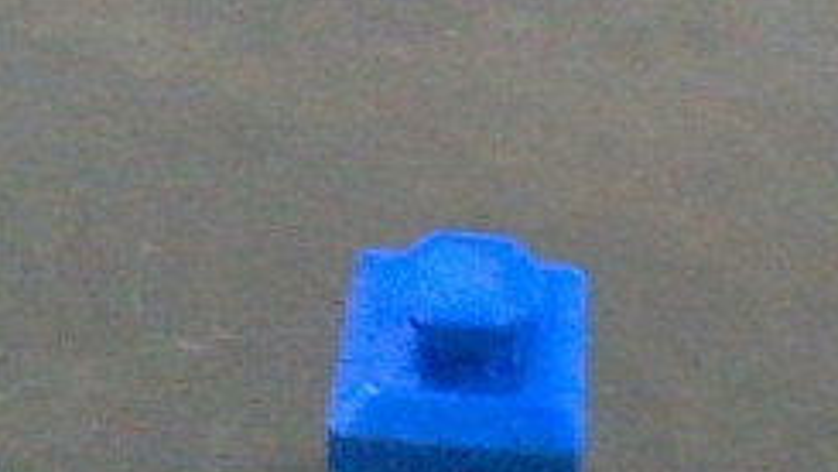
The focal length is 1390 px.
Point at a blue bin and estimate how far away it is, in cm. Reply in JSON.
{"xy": [460, 367], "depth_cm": 25.1}
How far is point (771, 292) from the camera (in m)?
0.37
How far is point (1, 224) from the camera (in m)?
0.38
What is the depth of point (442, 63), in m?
0.44
